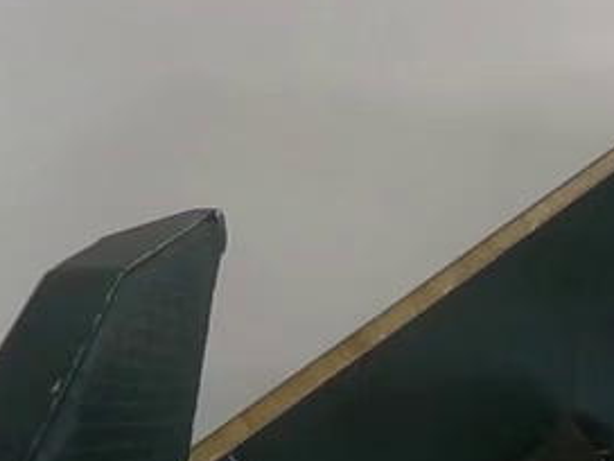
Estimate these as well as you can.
Question: Report the depth value at the spot at pixel (x=197, y=276). Roughly is fine.
Answer: Close to 10 cm.

Question: Is the spot at pixel (x=138, y=446) or the spot at pixel (x=425, y=23) the nearer one?
Answer: The spot at pixel (x=138, y=446) is the nearer one.

Question: is the spot at pixel (x=481, y=143) more distant from the lens than the spot at pixel (x=123, y=306)
Reply YES or NO.
Answer: YES

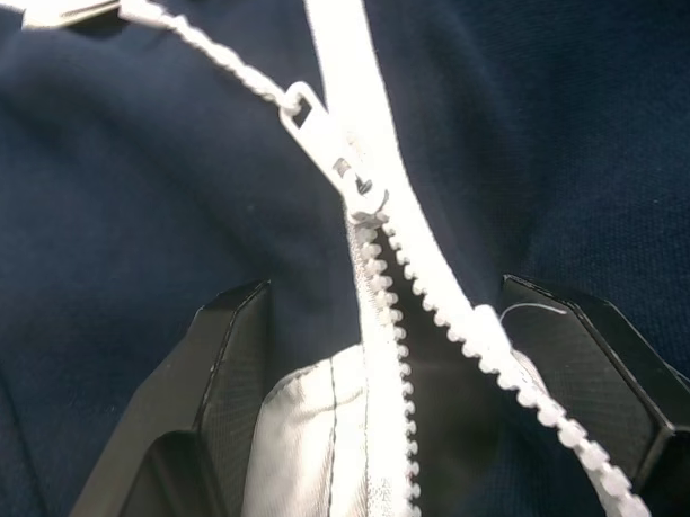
Question: Report the depth value at the slider at (x=354, y=181). Roughly is fine.
Answer: Close to 9 cm.

Question: is the spot at pixel (x=339, y=100) more distant from the lens than the spot at pixel (x=8, y=508)
Reply YES or NO.
Answer: YES

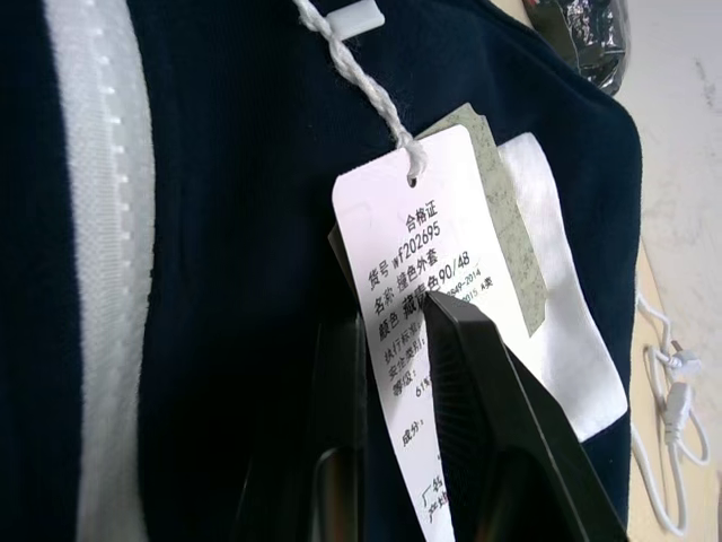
Question: Report the depth value at the white paper tag at (x=423, y=272). Roughly is fine.
Answer: Close to 10 cm.

Question: is the spot at pixel (x=152, y=516) more distant from the lens than the spot at pixel (x=718, y=193)
Reply YES or NO.
Answer: NO

